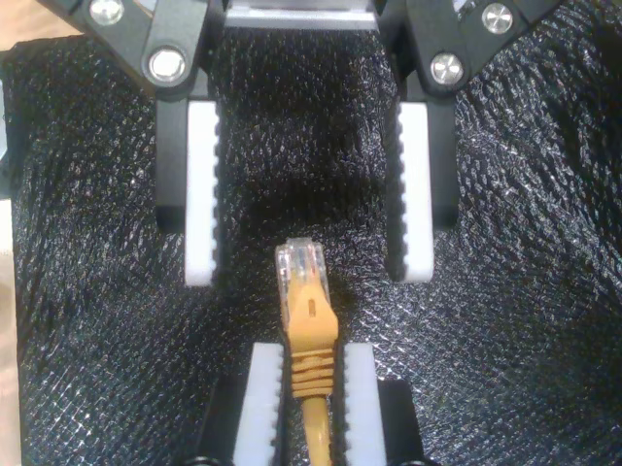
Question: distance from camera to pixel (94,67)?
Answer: about 52.0 cm

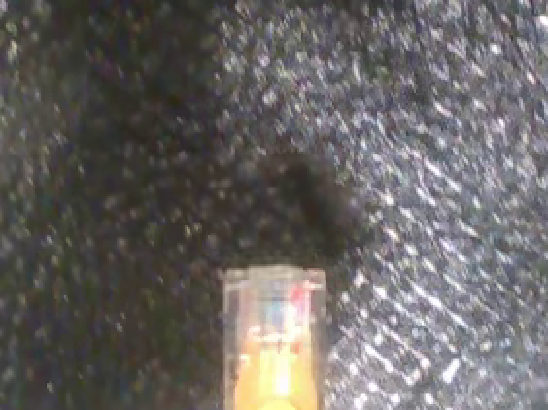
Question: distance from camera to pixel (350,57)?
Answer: about 43.4 cm

